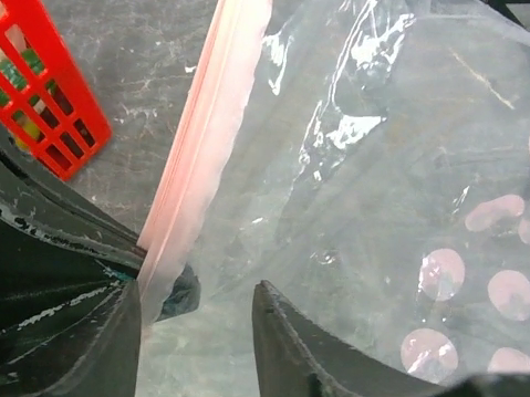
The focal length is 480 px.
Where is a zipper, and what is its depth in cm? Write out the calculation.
Location: (210, 124)
Edge pixels: (171, 146), (225, 164)
Apparent span = sqrt((225 - 171)^2 + (164 - 146)^2) = 57 px
Real span: about 1.8 cm
Distance from the camera = focal length * real span / apparent span = 480 * 1.8 / 57 = 15.2 cm
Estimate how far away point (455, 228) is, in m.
0.327
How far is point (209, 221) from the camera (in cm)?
37.4
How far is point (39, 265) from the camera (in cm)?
13.7
